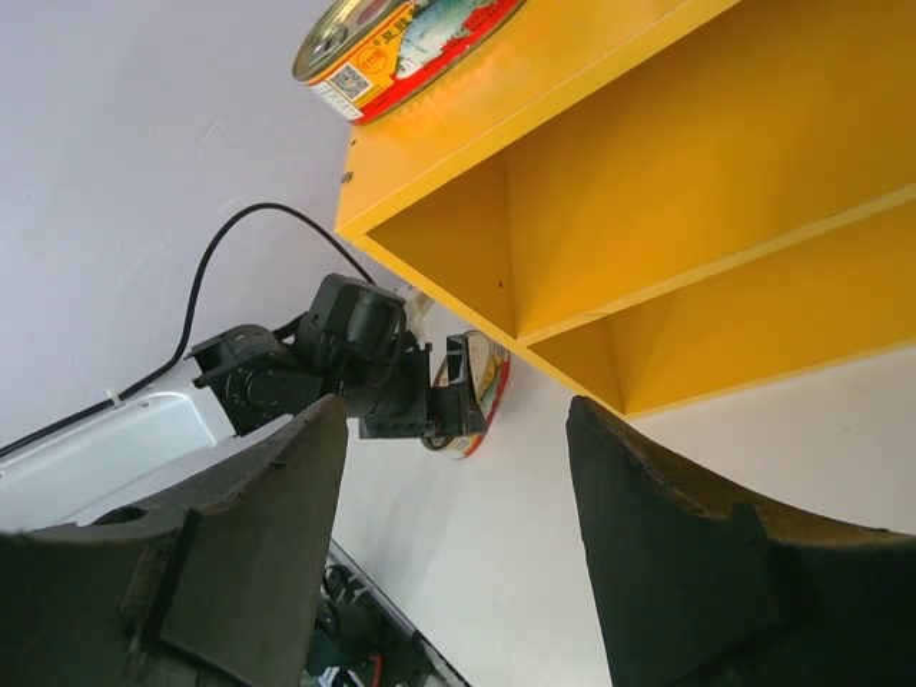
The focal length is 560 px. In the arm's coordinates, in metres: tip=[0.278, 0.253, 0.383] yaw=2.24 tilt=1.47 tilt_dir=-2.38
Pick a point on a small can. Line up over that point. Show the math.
Small can: pixel (369, 53)
Where the gripper would land: (795, 572)
Gap right in the picture: about -0.056 m
Gap up in the picture: about 0.216 m
Picture right, in the arm's axes = (cos(yaw), sin(yaw)) = (cos(2.24), sin(2.24)) = (-0.620, 0.784)
Picture up, in the arm's axes = (-sin(yaw), cos(yaw)) = (-0.784, -0.620)
Move = gap right * picture right + gap up * picture up = -0.056 * (-0.620, 0.784) + 0.216 * (-0.784, -0.620) = (-0.135, -0.178) m
Target = tip + move = (0.278, 0.253) + (-0.135, -0.178) = (0.143, 0.075) m
Length of the move = sqrt((-0.135)^2 + (-0.178)^2) = 0.223 m
Lined up before the move (within 0.02 m)? 0.223 >= 0.02, so no
